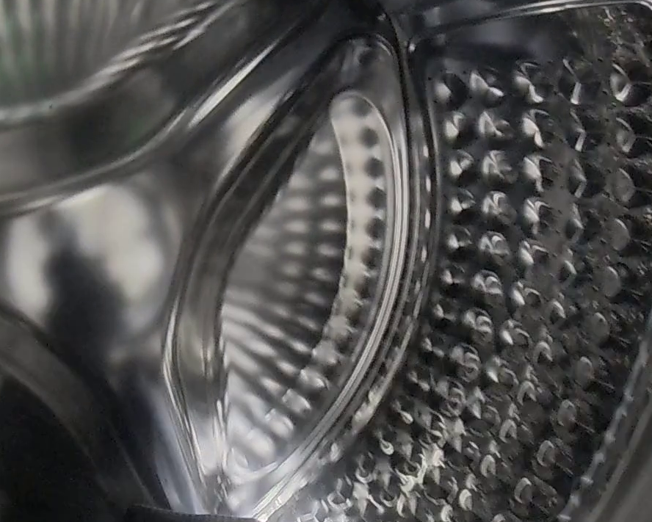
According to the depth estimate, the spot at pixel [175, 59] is 16.8cm from the camera.
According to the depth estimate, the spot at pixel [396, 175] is 31.5cm from the camera.
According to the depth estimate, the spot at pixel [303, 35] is 21.8cm from the camera.
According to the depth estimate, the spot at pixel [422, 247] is 31.9cm from the camera.
